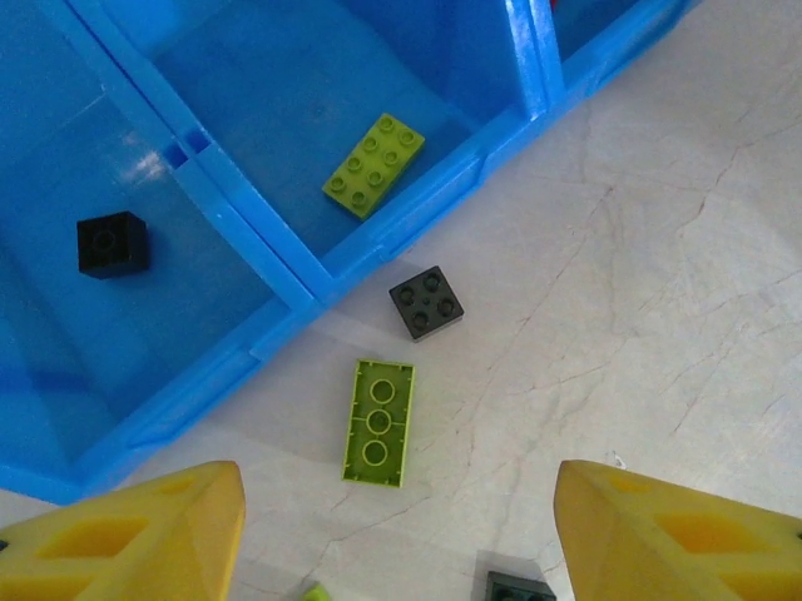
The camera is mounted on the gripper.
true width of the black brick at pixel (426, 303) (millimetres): 31
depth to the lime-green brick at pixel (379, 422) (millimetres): 260
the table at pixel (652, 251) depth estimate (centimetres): 28.9
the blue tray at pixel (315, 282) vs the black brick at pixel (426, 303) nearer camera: blue tray
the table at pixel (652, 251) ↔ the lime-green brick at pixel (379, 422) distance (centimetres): 18.8
